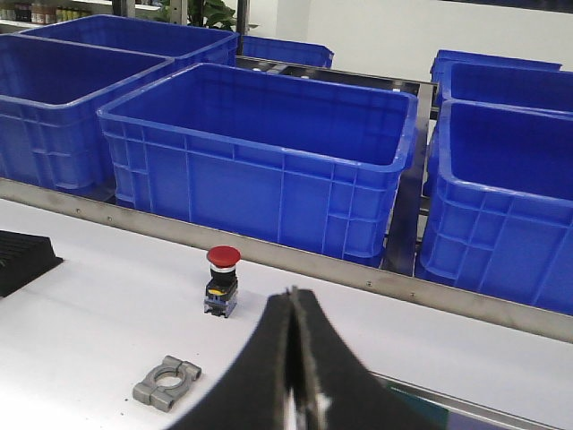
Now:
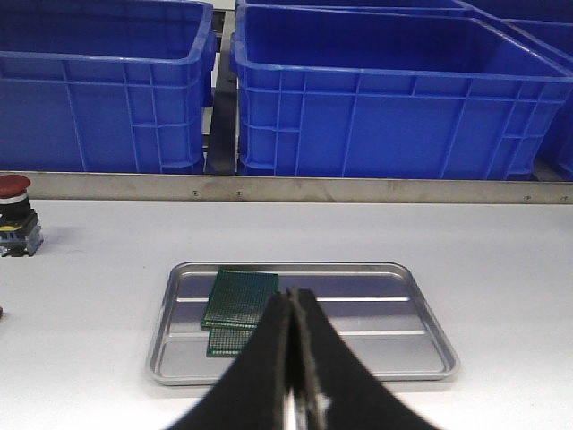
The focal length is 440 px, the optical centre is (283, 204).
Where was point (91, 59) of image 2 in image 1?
[308, 156]
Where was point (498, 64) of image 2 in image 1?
out of view
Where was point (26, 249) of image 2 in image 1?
[224, 311]
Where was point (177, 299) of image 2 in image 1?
hidden
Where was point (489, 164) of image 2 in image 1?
out of view
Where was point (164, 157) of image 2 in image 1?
[348, 245]
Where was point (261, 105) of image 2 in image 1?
[457, 218]
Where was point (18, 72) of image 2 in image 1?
[248, 156]
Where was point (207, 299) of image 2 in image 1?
hidden
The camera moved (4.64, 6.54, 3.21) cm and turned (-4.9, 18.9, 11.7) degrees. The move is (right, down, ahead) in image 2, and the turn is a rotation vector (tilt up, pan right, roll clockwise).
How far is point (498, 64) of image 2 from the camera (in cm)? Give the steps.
In image 1: out of view, so can't triangulate
Depth by eye ≈ 71.9 cm
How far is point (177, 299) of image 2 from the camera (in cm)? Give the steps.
In image 1: hidden, so can't triangulate
Depth by eye ≈ 40.0 cm
